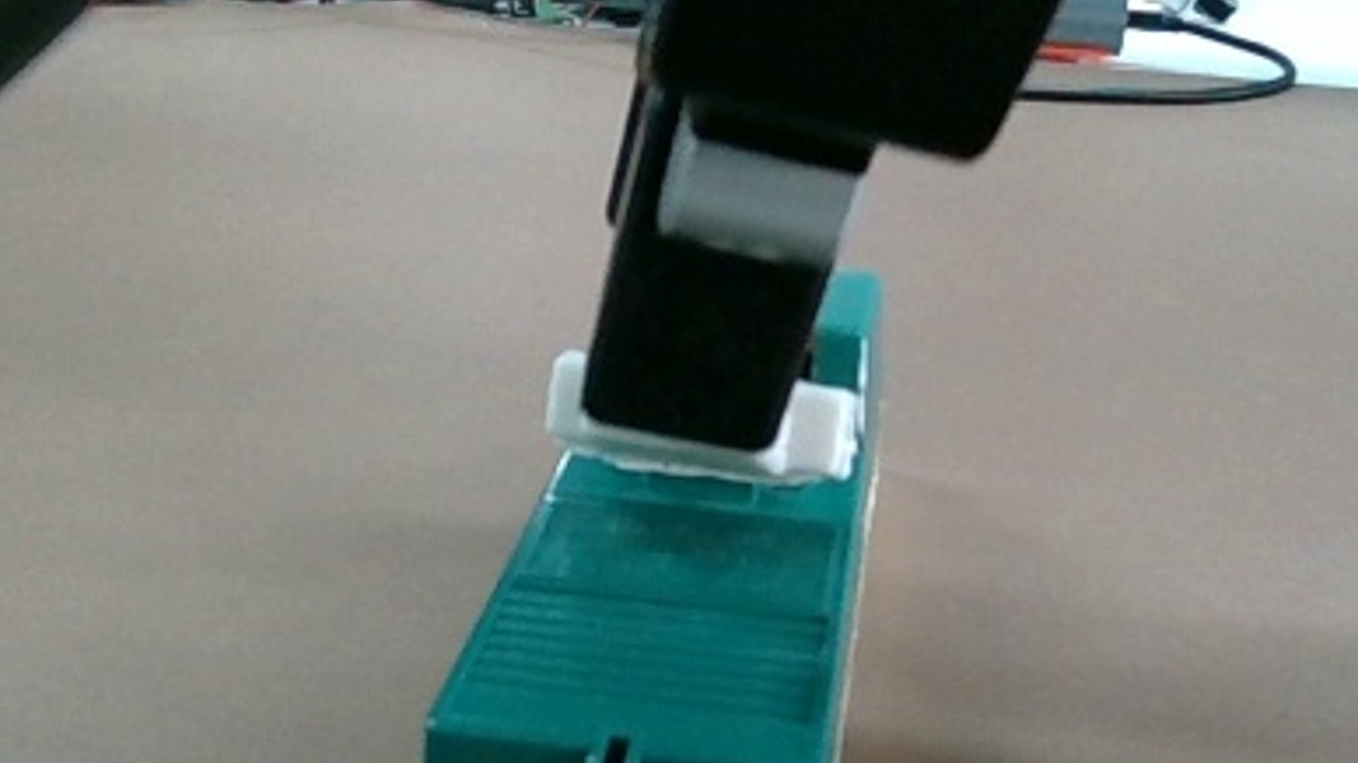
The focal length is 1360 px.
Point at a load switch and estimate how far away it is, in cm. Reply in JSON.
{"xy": [645, 691], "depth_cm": 15.2}
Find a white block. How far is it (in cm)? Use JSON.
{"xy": [810, 446], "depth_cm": 16.9}
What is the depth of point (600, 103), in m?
0.517
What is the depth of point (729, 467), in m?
0.174
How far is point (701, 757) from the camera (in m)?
0.143
